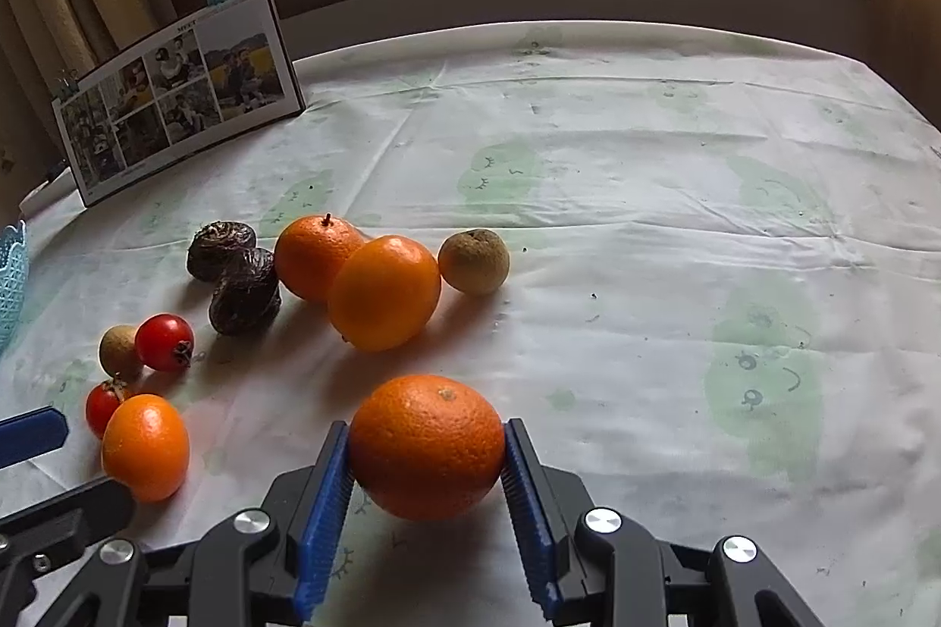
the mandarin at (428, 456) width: 3.8 cm
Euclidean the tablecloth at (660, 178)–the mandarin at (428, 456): 18.9 cm
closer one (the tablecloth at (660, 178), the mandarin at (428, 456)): The mandarin
